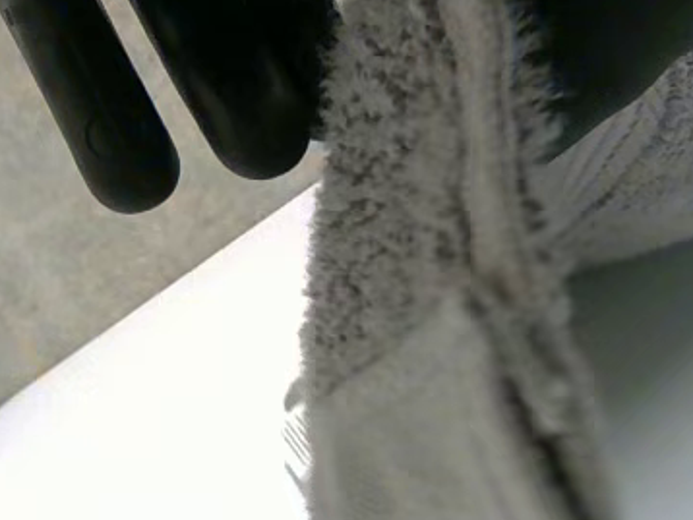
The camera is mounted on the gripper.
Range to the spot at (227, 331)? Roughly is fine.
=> 58 centimeters
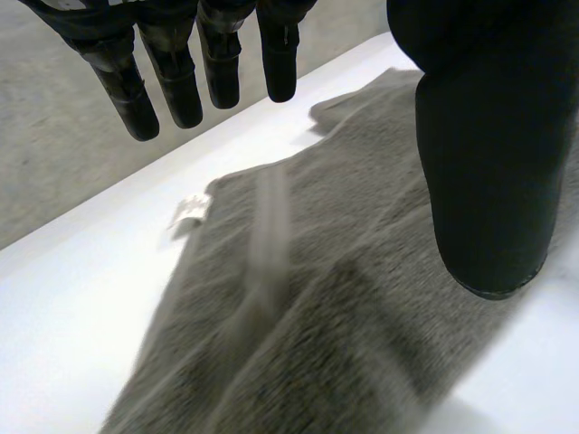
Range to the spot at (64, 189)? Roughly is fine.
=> 61 centimeters
